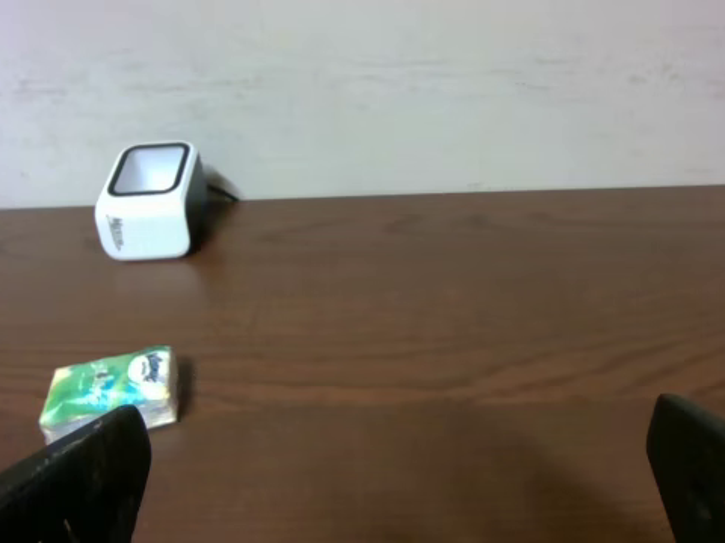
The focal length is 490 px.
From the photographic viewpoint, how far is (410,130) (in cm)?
56.6

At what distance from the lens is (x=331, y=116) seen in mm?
563

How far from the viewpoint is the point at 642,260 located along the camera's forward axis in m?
0.439

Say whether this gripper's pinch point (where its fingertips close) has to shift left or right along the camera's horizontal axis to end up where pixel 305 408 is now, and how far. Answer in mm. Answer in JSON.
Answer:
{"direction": "left", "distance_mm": 41}

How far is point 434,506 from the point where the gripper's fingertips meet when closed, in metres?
0.184

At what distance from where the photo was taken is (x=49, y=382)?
36.0cm

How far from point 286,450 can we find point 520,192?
1.419 feet

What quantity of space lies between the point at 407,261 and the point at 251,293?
146 mm

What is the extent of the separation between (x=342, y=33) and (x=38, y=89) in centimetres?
34.9

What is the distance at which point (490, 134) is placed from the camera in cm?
56.4

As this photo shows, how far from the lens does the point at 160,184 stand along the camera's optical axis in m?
0.498

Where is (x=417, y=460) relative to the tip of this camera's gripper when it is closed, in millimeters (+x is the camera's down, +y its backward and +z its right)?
(73, -182, 26)

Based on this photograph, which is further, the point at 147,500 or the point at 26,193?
the point at 26,193

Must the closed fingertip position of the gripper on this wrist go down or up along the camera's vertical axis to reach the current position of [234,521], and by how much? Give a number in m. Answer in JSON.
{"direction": "down", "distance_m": 0.095}

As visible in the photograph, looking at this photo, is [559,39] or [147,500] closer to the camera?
[147,500]

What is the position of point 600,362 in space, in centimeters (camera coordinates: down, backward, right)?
(6.3, -33.1, 16.6)

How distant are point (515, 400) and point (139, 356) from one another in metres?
0.244

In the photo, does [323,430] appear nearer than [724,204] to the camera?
Yes

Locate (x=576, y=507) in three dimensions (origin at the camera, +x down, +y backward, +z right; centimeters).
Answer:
(12.1, -24.4, 11.0)

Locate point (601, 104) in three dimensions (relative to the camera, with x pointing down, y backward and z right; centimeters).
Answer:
(-19.0, -53.9, 27.3)

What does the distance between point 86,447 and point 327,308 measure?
0.332 meters

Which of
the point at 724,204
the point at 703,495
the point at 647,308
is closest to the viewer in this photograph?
the point at 703,495

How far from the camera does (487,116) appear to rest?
1.814 ft

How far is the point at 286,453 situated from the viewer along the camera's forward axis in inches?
11.41

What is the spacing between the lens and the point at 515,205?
1.828ft

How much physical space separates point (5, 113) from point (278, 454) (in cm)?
54.8

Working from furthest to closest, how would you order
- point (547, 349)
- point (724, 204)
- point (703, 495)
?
point (724, 204) → point (547, 349) → point (703, 495)
